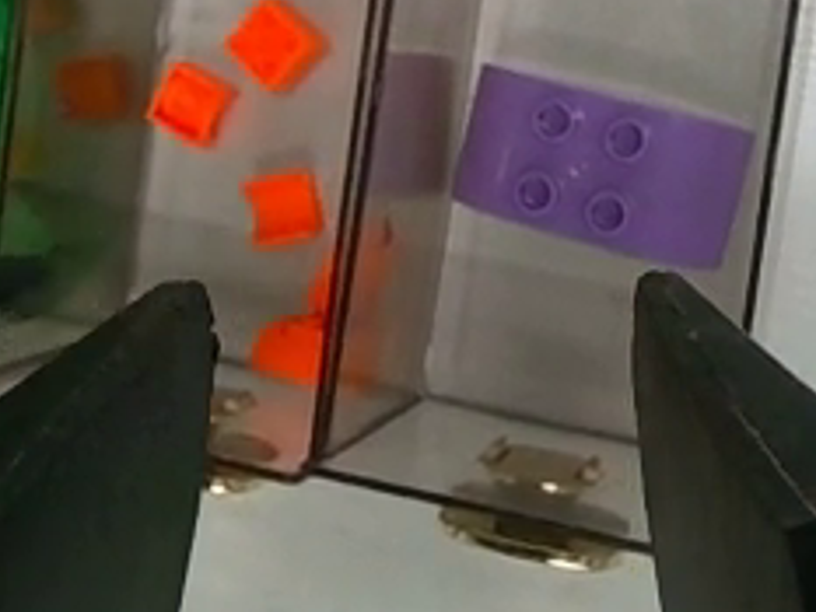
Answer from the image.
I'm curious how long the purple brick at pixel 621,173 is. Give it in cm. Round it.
6 cm
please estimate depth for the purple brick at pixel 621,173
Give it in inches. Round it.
11 in
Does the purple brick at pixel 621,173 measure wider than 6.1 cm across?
no
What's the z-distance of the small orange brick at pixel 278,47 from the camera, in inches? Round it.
13 in
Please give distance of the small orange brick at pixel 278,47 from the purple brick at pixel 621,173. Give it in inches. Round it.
3 in
